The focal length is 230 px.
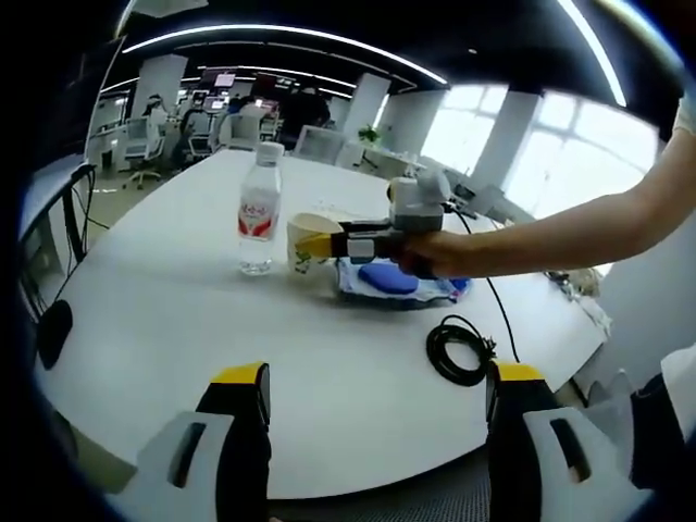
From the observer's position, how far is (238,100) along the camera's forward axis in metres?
2.13

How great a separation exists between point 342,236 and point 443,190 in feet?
0.43

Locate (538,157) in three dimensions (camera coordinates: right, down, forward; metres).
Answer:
(1.997, -1.315, 1.955)

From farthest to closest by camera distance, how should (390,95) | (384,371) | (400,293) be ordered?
1. (390,95)
2. (400,293)
3. (384,371)

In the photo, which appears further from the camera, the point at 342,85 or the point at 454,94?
the point at 342,85

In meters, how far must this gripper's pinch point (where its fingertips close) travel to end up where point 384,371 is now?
0.14

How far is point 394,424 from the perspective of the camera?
191 mm

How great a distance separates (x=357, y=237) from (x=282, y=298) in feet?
0.41

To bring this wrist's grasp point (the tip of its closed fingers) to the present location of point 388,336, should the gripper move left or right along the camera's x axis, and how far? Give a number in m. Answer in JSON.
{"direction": "right", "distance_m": 0.026}

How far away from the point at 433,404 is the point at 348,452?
115mm

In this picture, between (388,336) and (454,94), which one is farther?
(454,94)

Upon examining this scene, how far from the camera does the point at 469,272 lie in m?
0.27

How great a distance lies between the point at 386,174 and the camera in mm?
3775

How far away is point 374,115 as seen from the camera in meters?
4.86

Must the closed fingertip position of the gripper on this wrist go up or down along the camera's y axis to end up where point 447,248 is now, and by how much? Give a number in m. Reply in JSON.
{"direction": "up", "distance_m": 0.074}

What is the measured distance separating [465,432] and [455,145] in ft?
13.67

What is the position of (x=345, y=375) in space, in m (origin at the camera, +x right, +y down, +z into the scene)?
(-0.027, 0.114, 0.224)

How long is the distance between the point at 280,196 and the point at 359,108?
5.82m

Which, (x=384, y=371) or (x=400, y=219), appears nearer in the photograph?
(x=384, y=371)

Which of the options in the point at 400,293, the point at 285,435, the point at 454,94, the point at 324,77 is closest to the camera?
the point at 285,435

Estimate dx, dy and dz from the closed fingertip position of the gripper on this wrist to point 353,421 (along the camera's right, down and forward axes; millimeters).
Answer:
(-13, 95, 59)

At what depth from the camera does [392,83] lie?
4545 mm

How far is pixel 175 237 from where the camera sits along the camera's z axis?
28.6cm

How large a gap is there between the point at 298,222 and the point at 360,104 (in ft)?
19.09

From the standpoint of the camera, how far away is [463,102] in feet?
10.28

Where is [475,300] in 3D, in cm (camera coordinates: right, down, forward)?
(22.2, 6.9, 44.9)

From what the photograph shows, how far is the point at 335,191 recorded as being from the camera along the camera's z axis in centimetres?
72.2
